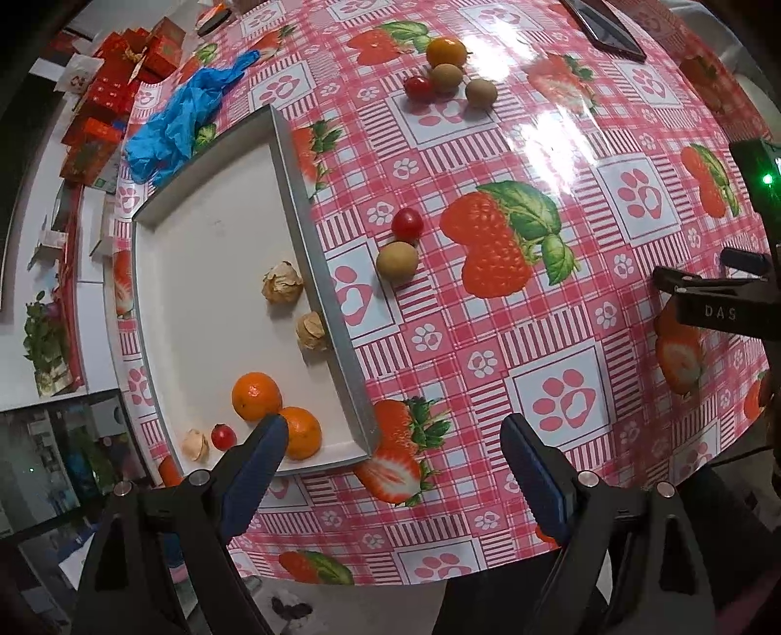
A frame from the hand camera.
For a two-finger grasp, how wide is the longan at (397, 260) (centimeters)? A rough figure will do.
3cm
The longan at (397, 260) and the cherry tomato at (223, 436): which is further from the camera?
the cherry tomato
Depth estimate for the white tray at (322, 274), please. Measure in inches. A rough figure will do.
8in
